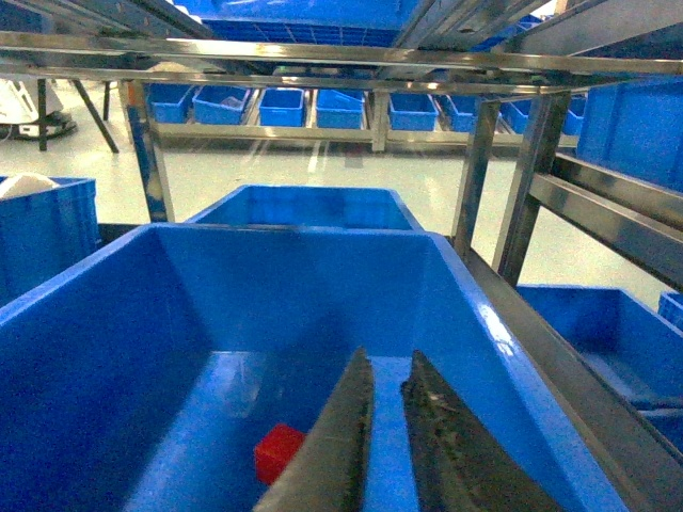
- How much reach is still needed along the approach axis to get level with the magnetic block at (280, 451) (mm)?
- 155 millimeters
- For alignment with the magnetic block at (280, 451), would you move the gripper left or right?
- Left
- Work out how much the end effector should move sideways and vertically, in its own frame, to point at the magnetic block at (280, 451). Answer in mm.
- 72 millimeters left; 245 millimeters down
